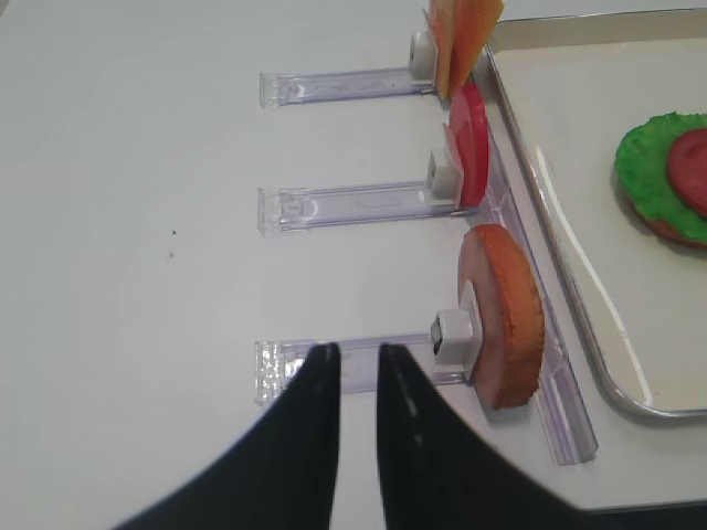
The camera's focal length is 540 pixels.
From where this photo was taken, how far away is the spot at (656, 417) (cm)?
28.4 centimetres

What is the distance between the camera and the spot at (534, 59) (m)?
0.450 metres

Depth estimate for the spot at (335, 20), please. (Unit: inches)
20.0 inches

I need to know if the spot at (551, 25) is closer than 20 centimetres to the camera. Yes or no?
No

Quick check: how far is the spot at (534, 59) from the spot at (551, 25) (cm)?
3.0 centimetres

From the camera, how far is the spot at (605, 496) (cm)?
26.7 centimetres

